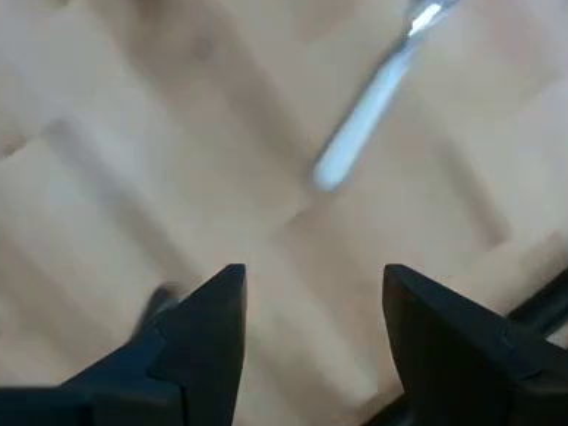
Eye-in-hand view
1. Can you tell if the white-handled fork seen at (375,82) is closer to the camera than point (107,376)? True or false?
false
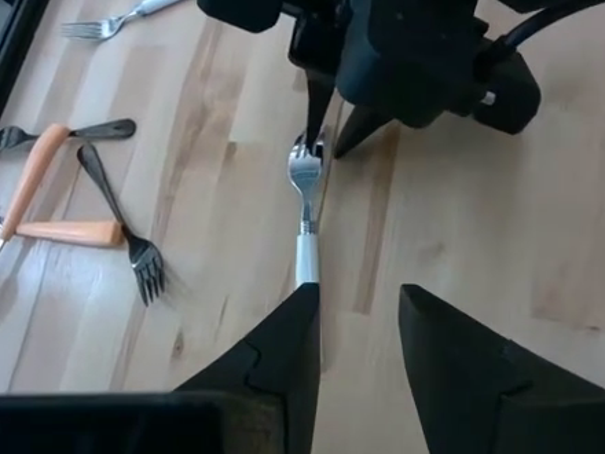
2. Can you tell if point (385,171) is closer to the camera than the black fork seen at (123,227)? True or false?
true
